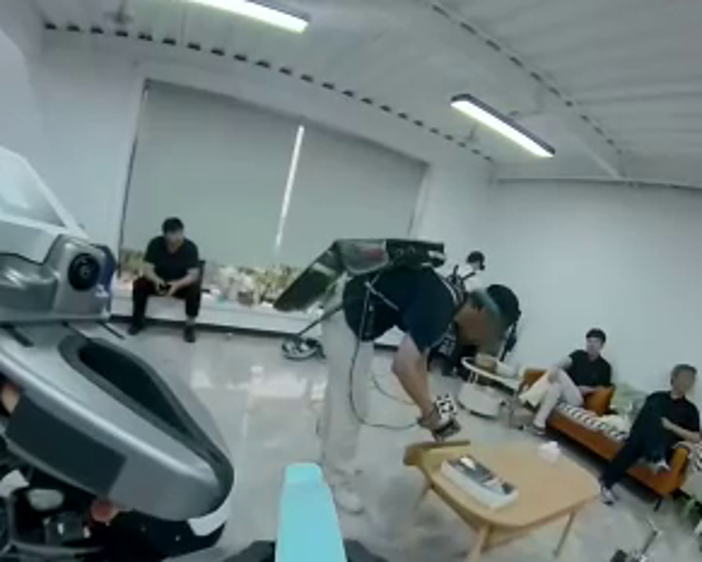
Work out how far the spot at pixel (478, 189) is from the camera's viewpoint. 4.87 m
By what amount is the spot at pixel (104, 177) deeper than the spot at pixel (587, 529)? 1.50 m
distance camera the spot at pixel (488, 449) 1.46 m
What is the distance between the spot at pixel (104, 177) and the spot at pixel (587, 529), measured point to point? 4.80 m
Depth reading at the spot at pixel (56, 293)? 0.13 m
